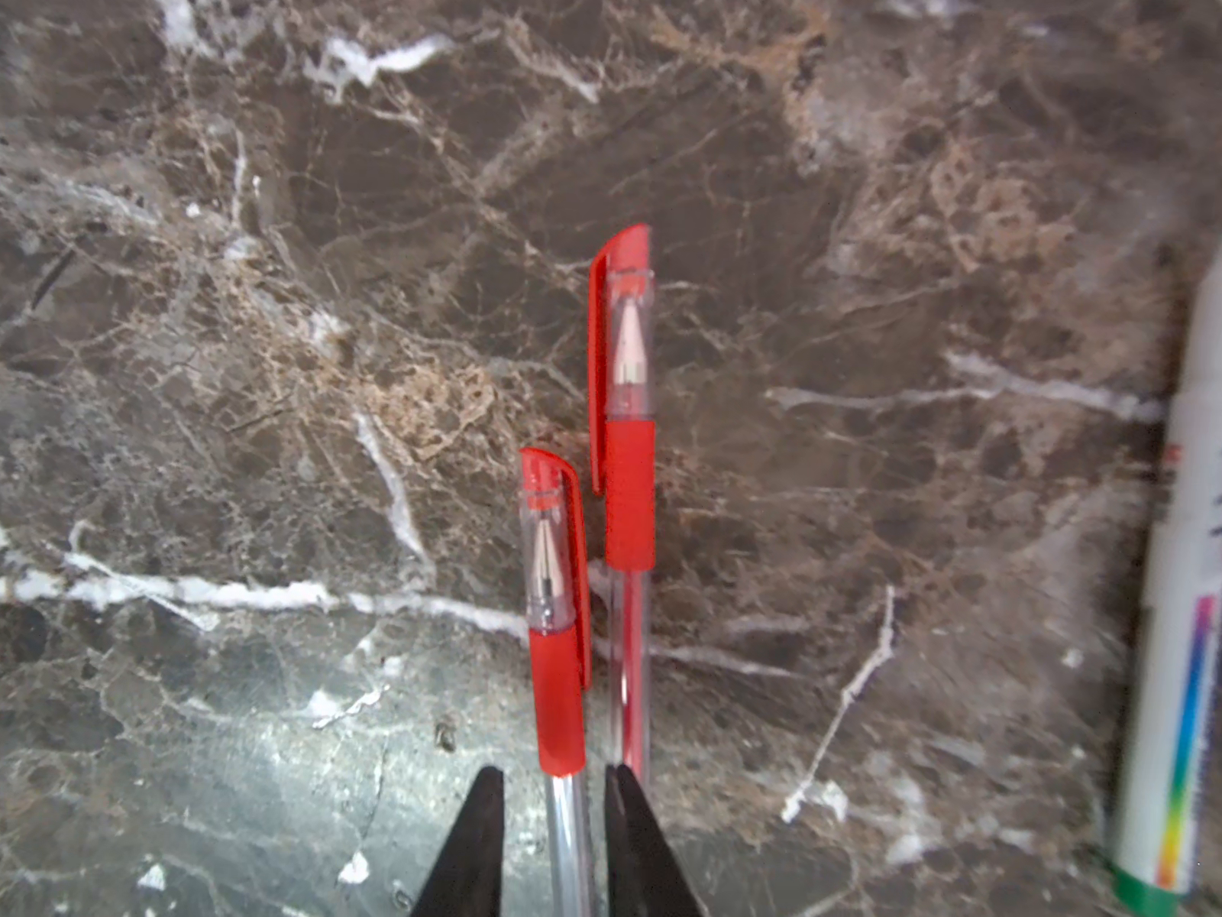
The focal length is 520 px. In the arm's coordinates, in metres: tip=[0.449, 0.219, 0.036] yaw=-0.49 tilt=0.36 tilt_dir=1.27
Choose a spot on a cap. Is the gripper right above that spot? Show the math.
Cap: pixel (548, 539)
Spot straight below the gripper: (550, 701)
Error right in the image ≈ -0.001 m
Error up in the image ≈ 0.031 m
Image right, in the arm's axes = (cos(yaw), sin(yaw)) = (cos(-0.49), sin(-0.49)) = (0.882, -0.471)
Image up, in the arm's axes = (-sin(yaw), cos(yaw)) = (0.471, 0.882)
Move = error right × image right + error up × image up = -0.001 × (0.882, -0.471) + 0.031 × (0.471, 0.882) = (0.014, 0.028) m
New position = tip + move = (0.449, 0.219) + (0.014, 0.028) = (0.463, 0.247) m
Length of the move = √(0.014² + 0.028²) = 0.031 m
Lined up (within 0.02 m)? 0.031 ≥ 0.02, so no
